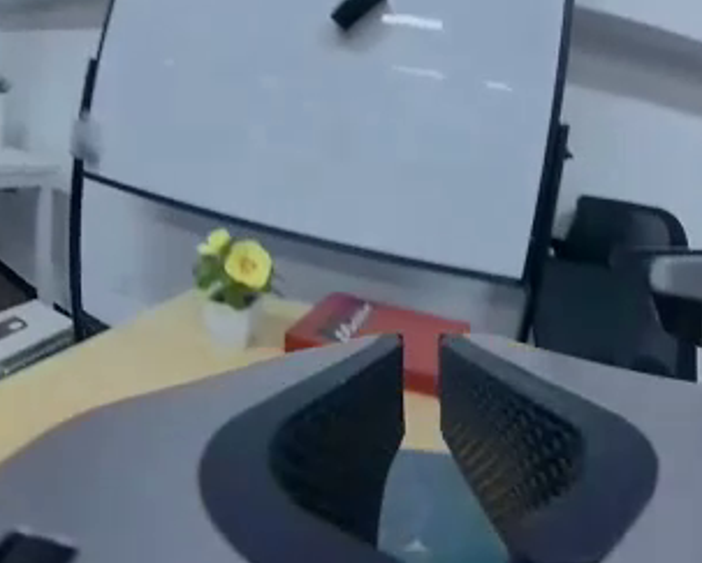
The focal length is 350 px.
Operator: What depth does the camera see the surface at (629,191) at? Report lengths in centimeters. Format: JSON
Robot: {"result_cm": 76.7}
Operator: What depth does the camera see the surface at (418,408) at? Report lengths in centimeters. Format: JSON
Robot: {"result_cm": 44.8}
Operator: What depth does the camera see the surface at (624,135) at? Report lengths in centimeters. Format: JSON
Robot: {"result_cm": 72.2}
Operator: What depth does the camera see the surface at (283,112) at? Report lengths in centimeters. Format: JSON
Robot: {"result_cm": 67.8}
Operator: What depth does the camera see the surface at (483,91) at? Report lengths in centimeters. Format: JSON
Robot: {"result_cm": 55.7}
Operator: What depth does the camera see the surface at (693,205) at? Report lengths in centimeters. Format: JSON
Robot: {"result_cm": 71.8}
